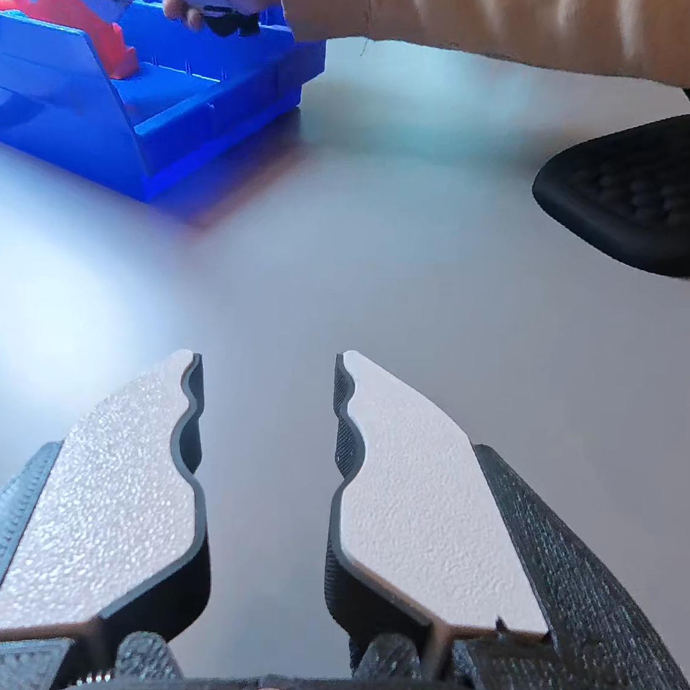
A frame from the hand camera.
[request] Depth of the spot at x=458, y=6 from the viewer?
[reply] approx. 12.4 in
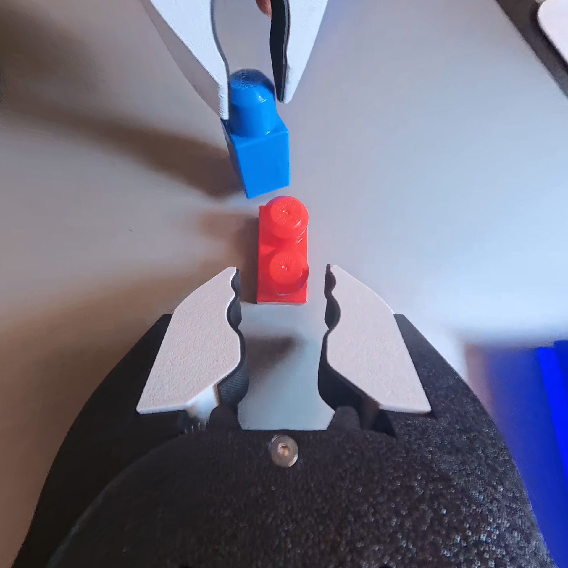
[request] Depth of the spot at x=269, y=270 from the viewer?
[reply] approx. 5.1 in
